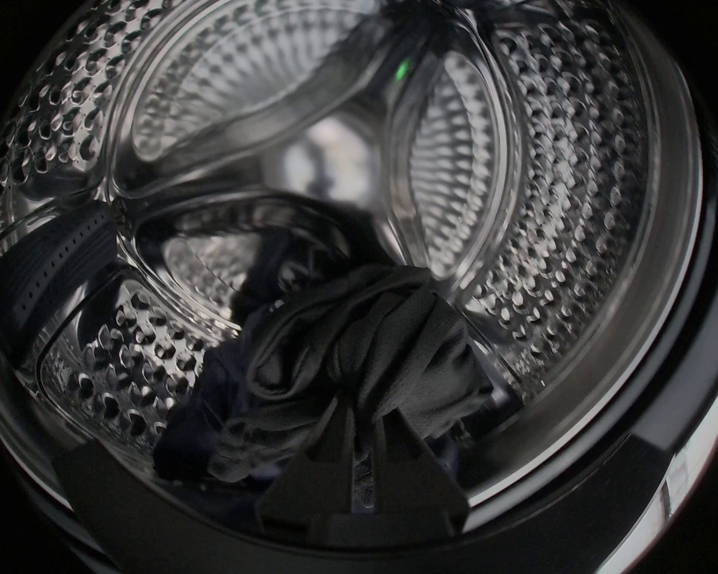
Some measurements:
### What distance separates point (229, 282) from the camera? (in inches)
Around 8 inches.

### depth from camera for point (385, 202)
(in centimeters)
Around 17 centimeters.

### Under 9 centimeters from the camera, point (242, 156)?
No.

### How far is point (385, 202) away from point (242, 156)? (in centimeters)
Around 13 centimeters.

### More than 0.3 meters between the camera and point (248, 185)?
No.

